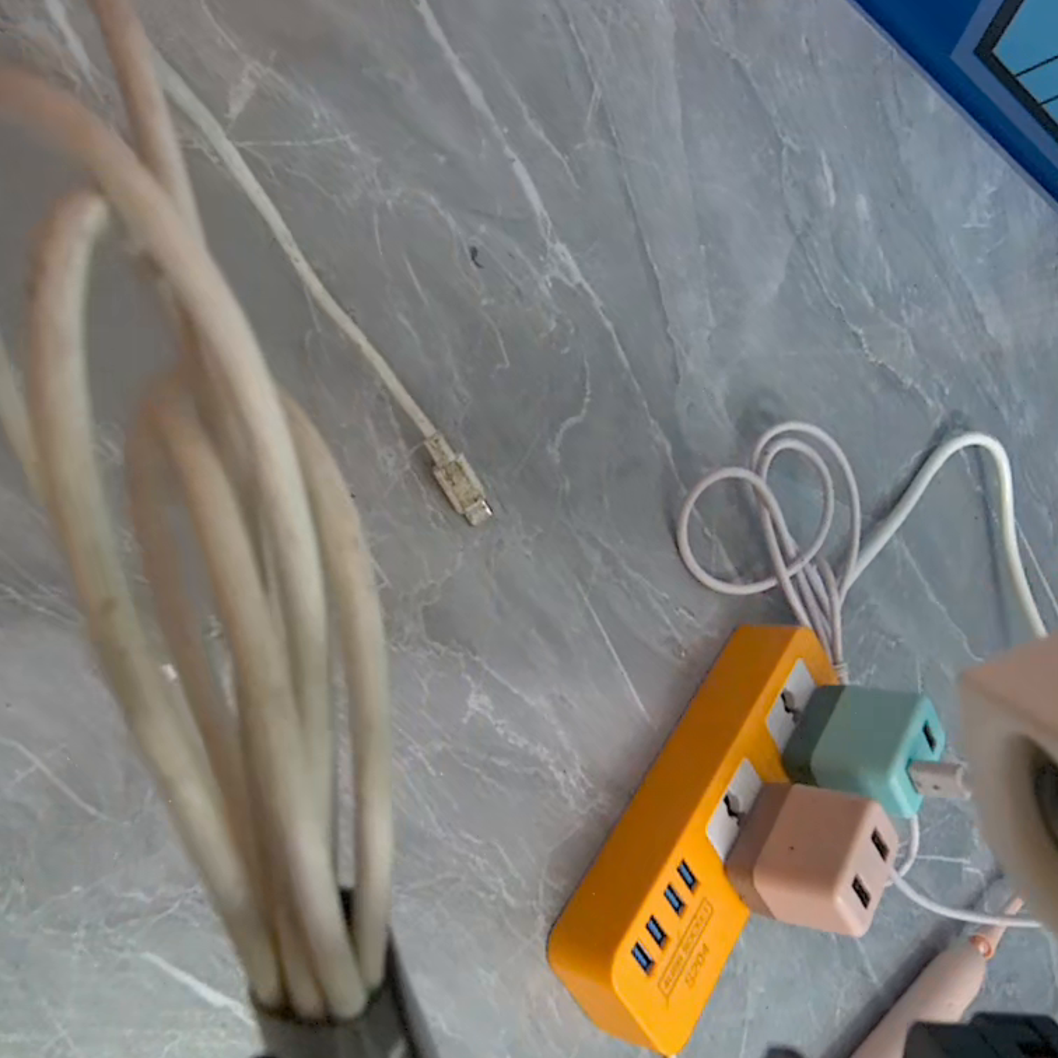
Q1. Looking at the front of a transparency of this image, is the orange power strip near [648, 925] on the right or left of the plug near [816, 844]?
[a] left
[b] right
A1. a

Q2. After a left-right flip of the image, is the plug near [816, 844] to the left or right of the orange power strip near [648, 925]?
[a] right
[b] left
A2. b

